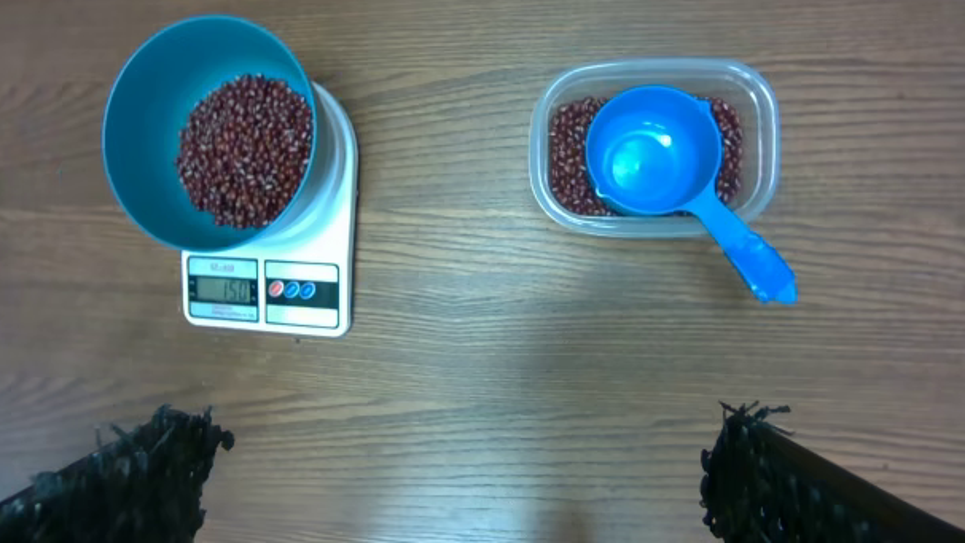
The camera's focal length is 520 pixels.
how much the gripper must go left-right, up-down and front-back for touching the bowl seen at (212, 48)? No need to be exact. 20 centimeters to the left, then 5 centimeters up, then 35 centimeters forward
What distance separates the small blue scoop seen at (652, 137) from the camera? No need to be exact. approximately 39 centimeters
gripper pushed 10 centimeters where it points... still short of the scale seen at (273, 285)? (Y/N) Y
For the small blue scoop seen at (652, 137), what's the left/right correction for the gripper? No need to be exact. 14 centimeters to the right
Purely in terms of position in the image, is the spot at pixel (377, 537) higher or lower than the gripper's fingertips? lower
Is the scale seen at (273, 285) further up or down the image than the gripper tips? up
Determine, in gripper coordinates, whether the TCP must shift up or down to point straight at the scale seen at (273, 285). down
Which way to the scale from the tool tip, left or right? left
